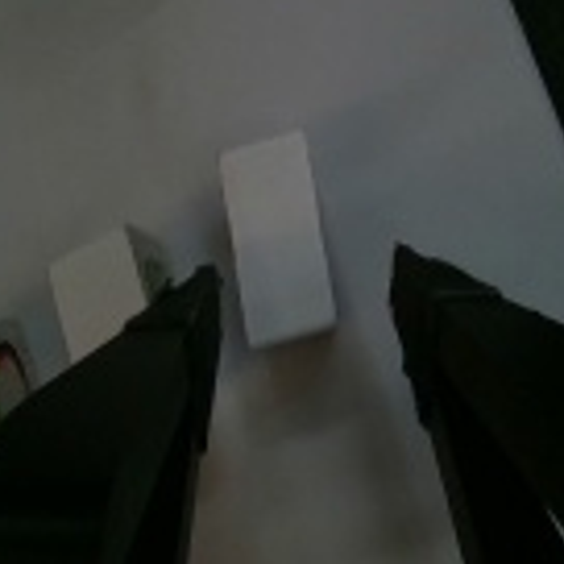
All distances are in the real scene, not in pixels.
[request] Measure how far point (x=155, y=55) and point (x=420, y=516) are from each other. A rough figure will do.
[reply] 13 cm.
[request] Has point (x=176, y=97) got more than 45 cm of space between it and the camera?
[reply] No.
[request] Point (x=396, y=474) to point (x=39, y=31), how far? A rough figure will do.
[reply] 15 cm.
